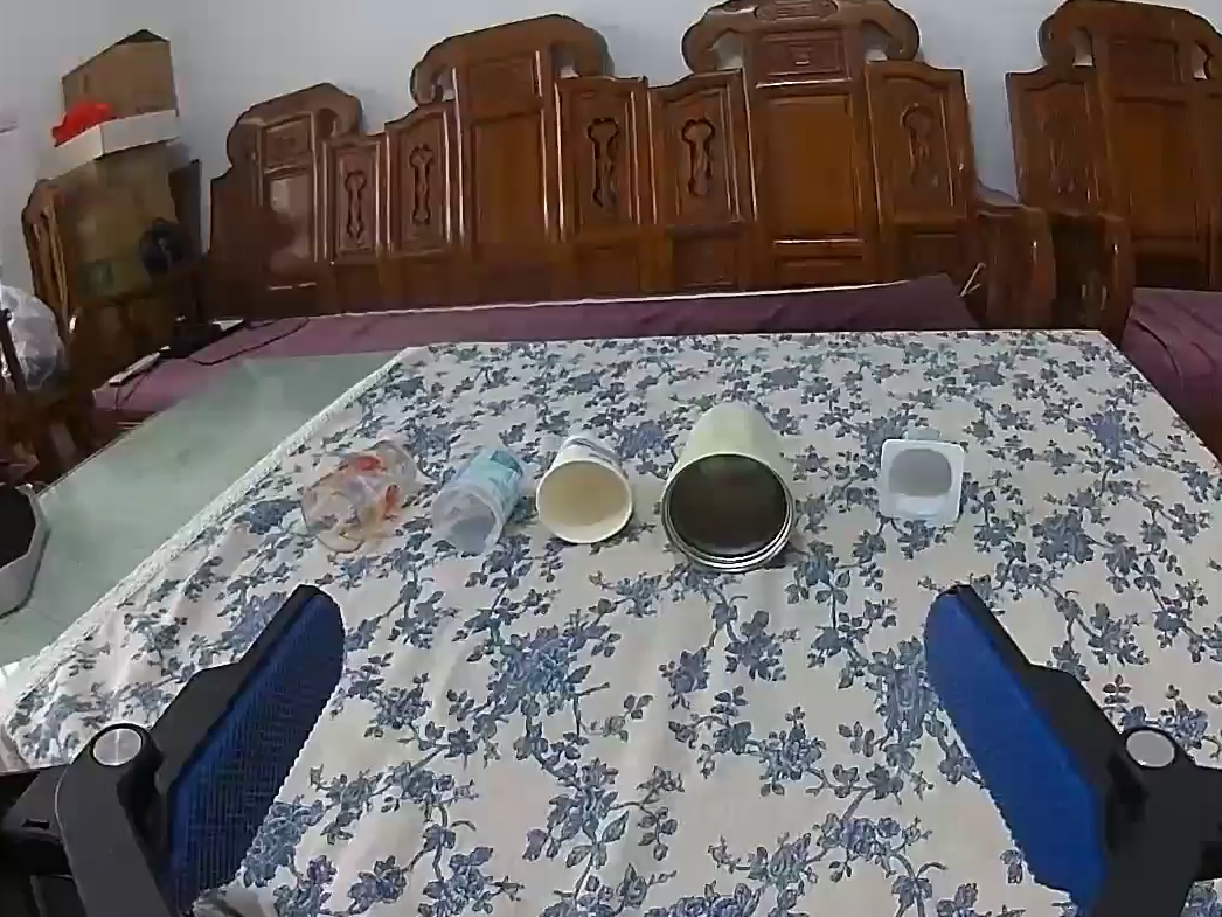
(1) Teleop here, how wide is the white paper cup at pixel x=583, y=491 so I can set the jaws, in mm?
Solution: Maybe 74mm.
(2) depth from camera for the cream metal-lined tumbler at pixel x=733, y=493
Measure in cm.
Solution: The depth is 50.0cm.
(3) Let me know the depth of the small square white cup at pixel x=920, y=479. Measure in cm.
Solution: Depth: 50.8cm.
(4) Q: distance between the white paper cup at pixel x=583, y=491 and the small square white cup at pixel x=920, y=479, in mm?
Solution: They're about 254mm apart.
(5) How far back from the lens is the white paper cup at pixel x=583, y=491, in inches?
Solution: Estimated at 21.2in.
